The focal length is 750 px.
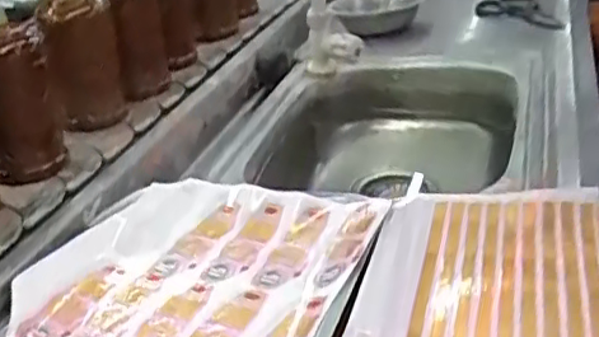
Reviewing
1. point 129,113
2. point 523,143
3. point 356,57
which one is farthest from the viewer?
point 356,57

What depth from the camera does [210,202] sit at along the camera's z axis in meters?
0.726

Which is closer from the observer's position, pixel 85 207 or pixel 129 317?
pixel 129 317

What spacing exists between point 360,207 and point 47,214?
1.016 feet

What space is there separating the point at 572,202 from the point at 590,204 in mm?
14

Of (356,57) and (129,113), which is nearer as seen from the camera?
(129,113)

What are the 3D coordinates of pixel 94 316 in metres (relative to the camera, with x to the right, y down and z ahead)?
(-0.168, 0.121, 0.599)

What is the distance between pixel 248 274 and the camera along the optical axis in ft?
2.075

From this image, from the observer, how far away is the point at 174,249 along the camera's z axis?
68.9cm

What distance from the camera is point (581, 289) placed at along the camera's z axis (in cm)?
55.0

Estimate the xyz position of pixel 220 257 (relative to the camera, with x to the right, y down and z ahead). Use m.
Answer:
(-0.070, 0.079, 0.656)

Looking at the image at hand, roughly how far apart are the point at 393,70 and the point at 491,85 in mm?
151

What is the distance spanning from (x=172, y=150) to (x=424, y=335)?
0.481 m

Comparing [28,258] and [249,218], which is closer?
[28,258]

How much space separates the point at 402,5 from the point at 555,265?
857mm

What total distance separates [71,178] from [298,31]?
50.3 centimetres

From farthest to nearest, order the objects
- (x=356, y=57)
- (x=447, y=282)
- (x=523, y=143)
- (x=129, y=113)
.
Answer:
(x=356, y=57) → (x=129, y=113) → (x=523, y=143) → (x=447, y=282)

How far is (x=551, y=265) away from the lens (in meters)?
0.591

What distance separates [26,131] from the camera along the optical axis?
31.54 inches

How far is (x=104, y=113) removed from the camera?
0.963 metres

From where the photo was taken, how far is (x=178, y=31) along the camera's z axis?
1263mm

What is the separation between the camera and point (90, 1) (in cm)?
90.9

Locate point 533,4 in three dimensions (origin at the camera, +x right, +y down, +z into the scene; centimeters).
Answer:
(43.1, -30.2, 142.4)
